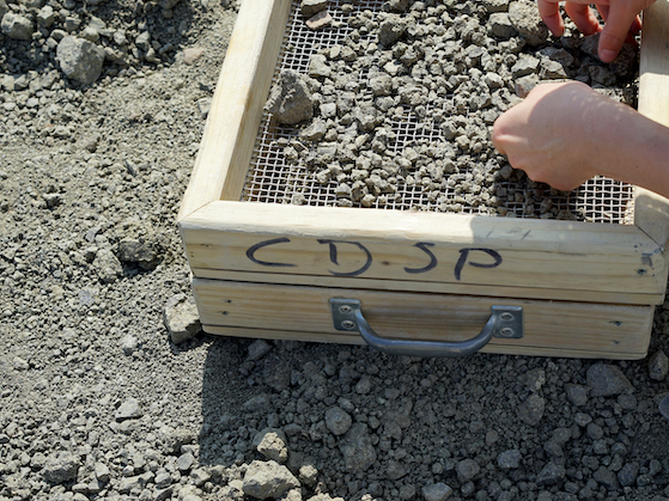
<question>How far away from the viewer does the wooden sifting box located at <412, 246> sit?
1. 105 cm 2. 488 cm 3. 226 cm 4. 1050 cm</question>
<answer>1</answer>
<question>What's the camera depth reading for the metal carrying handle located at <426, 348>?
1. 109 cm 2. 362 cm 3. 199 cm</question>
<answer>1</answer>
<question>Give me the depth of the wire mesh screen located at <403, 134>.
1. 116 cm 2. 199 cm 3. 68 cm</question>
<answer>1</answer>
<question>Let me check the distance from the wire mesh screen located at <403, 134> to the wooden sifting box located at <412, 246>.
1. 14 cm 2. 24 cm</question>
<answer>1</answer>
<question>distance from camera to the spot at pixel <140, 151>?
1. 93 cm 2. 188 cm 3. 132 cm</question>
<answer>3</answer>
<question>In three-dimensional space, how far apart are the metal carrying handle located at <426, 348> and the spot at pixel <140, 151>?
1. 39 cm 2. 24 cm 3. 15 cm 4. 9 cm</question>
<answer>1</answer>
